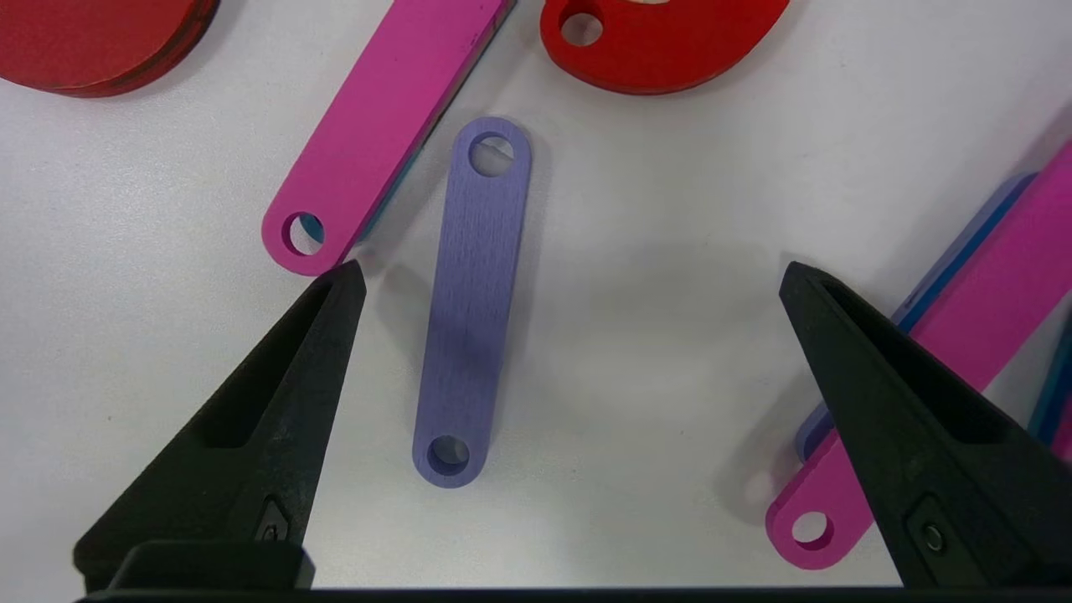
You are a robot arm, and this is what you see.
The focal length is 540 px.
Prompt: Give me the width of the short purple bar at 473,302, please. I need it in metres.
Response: 0.019 m

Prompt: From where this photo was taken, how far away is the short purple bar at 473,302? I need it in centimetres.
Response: 12.6 cm

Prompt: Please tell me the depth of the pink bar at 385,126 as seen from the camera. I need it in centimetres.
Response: 11.8 cm

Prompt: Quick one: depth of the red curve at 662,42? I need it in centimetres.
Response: 11.9 cm

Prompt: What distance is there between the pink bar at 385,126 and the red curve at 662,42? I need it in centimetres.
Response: 6.4 cm

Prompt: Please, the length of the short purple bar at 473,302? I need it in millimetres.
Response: 88 mm

